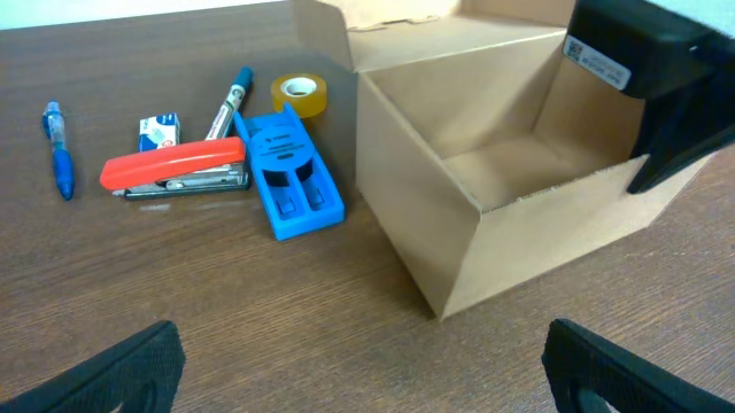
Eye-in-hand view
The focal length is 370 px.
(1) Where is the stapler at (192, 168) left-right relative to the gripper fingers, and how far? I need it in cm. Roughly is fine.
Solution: 13 to the left
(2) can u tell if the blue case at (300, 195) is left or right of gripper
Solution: left
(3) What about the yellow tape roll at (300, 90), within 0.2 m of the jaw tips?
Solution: No.
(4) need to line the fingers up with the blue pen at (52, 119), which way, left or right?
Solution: left
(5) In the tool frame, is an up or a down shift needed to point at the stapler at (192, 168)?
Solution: down
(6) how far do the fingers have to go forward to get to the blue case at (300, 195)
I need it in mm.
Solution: 180
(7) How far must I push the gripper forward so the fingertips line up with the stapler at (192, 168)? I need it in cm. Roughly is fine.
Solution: 19
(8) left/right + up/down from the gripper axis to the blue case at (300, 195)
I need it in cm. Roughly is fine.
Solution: 5 to the left / 4 down
